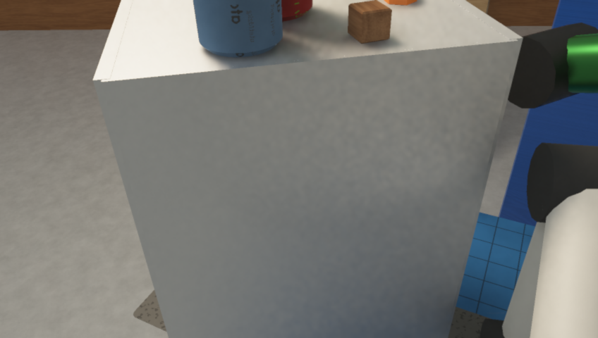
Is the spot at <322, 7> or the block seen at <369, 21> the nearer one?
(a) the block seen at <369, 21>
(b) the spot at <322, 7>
a
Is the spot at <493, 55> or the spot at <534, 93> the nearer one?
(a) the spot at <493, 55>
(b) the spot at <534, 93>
a
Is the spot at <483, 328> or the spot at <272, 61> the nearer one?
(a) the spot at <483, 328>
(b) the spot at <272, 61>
b
